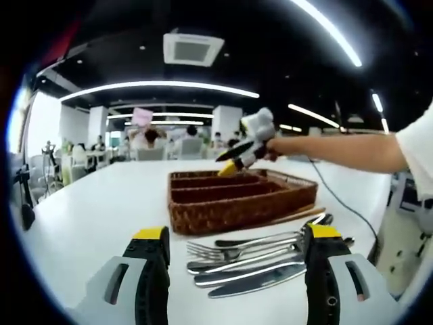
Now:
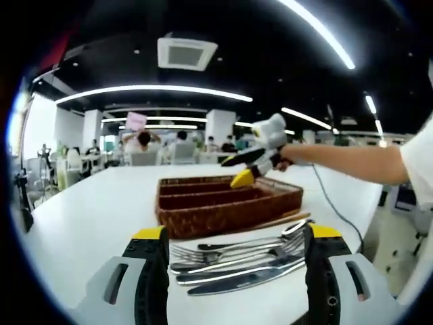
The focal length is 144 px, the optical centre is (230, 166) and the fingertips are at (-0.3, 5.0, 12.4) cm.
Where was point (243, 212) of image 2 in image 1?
[259, 207]
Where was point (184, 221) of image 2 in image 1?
[200, 216]
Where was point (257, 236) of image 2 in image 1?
[277, 231]
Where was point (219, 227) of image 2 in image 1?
[236, 221]
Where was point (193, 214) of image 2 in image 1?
[210, 208]
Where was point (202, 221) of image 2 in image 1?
[219, 216]
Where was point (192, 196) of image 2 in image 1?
[206, 190]
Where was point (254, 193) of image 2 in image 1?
[268, 187]
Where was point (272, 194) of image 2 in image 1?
[287, 188]
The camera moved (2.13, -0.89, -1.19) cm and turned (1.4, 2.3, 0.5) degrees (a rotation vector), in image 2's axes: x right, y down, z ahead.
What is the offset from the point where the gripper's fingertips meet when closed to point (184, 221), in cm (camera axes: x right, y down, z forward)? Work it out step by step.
In image 1: (200, 216)
Lens distortion: too large to triangulate
Depth ≈ 20.9 cm
Right of the camera ≈ -7.3 cm
Down from the camera ≈ 8.7 cm
From the fingertips = (right, down, depth) - fingertips = (-7.3, 8.7, 20.9) - (-0.3, 5.0, 12.4) = (-7.0, 3.7, 8.5) cm
Between the fingers? no
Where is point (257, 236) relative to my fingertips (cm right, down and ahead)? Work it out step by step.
In image 1: (277, 231)
Lens distortion: too large to triangulate
Depth ≈ 22.1 cm
Right of the camera ≈ 4.7 cm
Down from the camera ≈ 11.9 cm
From the fingertips = (right, down, depth) - fingertips = (4.7, 11.9, 22.1) - (-0.3, 5.0, 12.4) = (5.0, 6.9, 9.7) cm
Between the fingers? no
